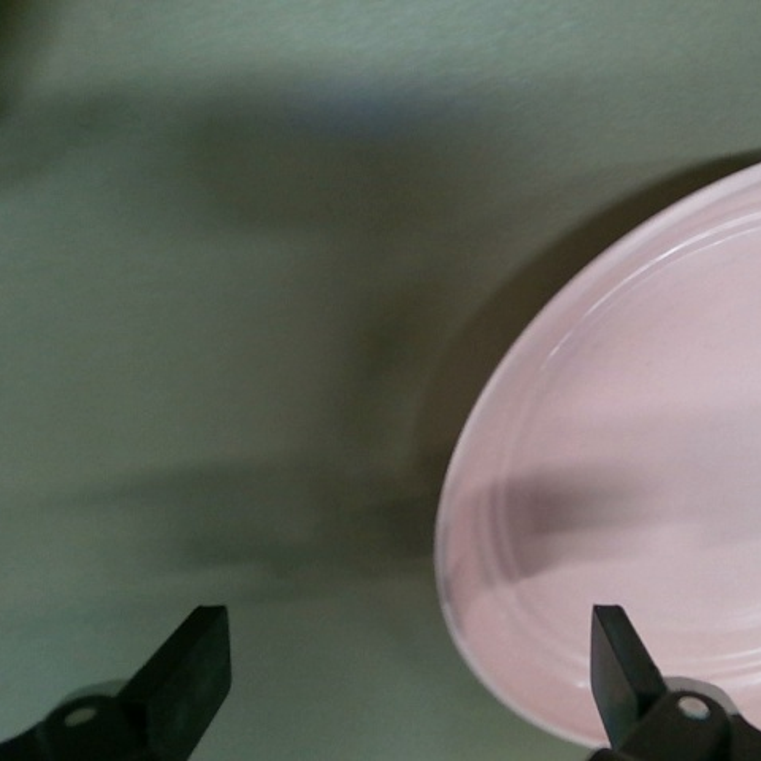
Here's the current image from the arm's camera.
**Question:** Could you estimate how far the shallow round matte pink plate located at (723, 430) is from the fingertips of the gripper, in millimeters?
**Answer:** That's about 100 mm.

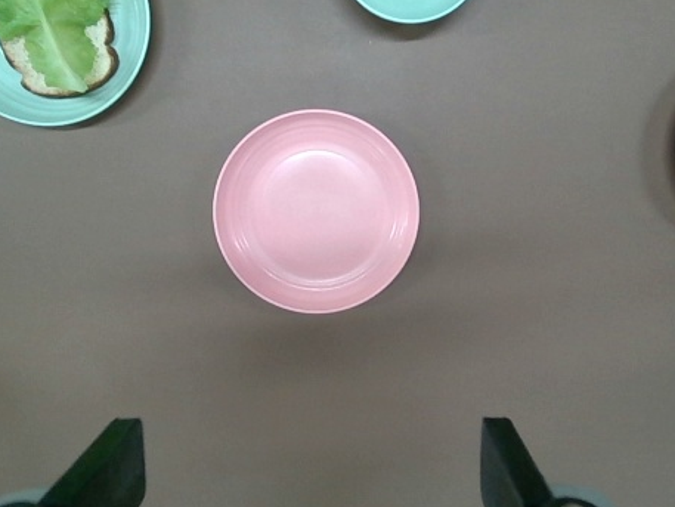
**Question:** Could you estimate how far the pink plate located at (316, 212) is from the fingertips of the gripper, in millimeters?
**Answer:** That's about 413 mm.

